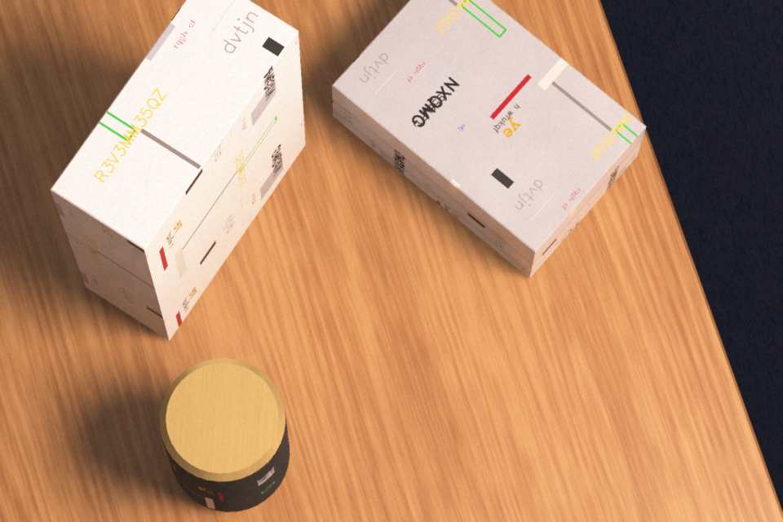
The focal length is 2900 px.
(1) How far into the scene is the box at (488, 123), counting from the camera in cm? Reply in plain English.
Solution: The box at (488, 123) lies at roughly 179 cm from the camera.
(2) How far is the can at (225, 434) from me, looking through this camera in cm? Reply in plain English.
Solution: The camera is separated from the can at (225, 434) by 170 cm.
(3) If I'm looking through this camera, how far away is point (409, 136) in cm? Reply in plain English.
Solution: The distance between the lens and point (409, 136) is 179 cm.
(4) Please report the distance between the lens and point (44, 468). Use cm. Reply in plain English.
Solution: In this image, the depth of point (44, 468) is roughly 180 cm.
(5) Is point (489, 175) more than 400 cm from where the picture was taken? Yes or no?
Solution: No.
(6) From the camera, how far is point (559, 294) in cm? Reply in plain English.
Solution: Along the camera's viewing axis, point (559, 294) is 183 cm out.
